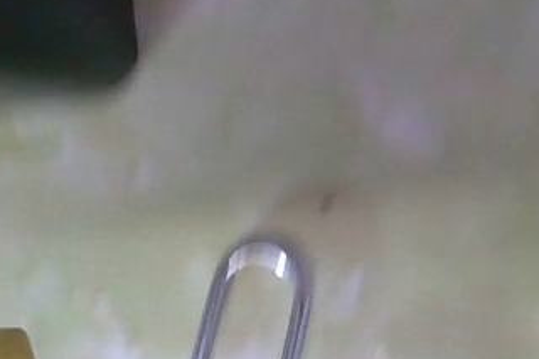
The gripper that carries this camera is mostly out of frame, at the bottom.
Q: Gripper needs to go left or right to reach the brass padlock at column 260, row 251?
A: Pretty sure it's left.
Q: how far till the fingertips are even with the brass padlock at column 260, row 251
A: Roughly 2.3 inches.
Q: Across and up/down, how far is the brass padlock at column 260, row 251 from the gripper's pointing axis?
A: Move the gripper 0.8 inches to the left and 1.1 inches down.
